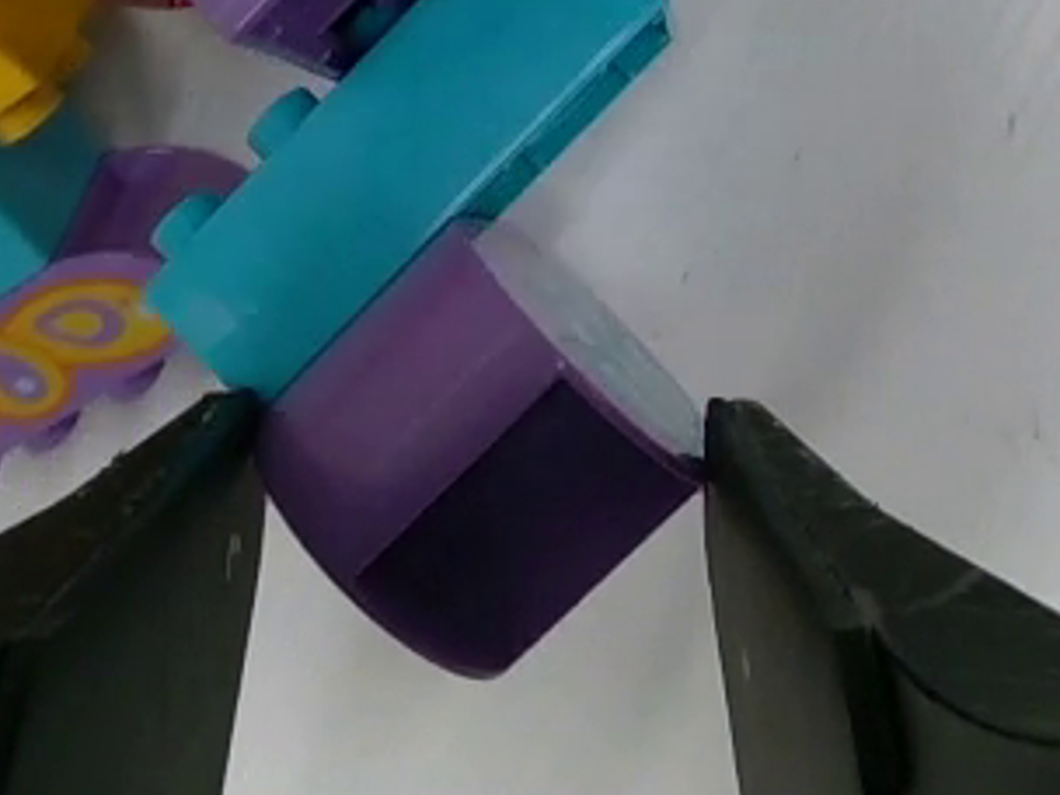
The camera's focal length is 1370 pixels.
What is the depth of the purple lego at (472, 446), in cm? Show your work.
Actual span ≈ 3.6 cm
Endpoints: (353, 327), (602, 576)
Span in the image = sqrt((602 - 353)^2 + (576 - 327)^2) = 352 px
Depth = focal length * actual span / span in the image = 1370 * 3.6 / 352 = 14.0 cm
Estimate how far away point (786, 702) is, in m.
0.104
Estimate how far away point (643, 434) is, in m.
0.133
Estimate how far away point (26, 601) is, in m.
0.089
